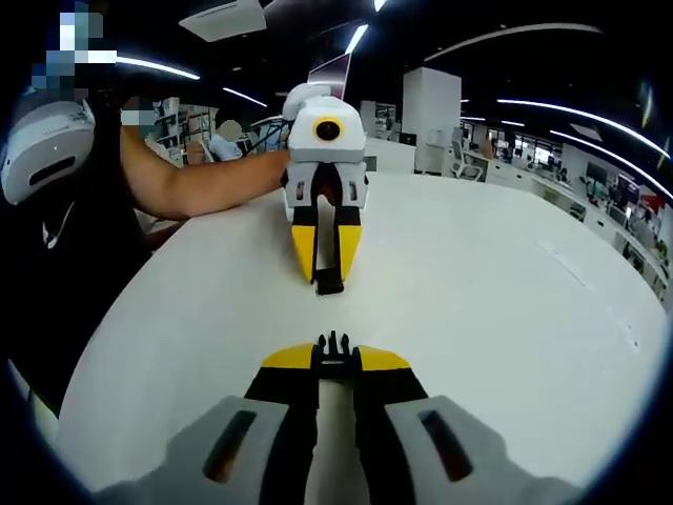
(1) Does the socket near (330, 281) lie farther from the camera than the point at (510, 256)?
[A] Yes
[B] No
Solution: [B]
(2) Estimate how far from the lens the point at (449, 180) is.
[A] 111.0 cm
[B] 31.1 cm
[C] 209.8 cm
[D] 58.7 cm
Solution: [D]
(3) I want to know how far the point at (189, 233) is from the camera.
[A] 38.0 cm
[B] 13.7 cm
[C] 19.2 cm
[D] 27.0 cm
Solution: [D]
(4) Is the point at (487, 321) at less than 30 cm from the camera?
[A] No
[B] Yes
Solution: [B]
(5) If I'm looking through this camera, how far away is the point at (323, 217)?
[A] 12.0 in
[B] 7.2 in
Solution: [A]
